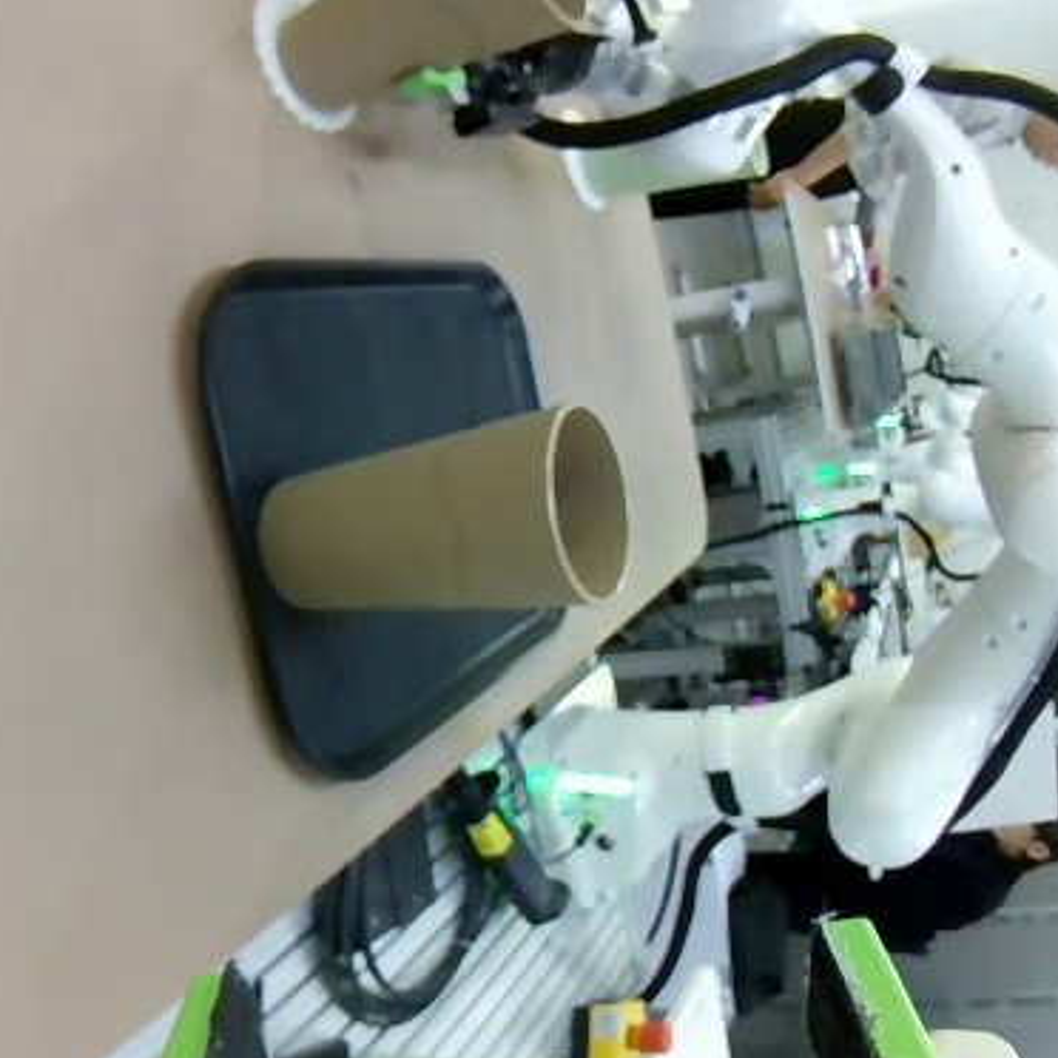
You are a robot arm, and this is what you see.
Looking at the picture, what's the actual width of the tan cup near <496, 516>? 71 mm
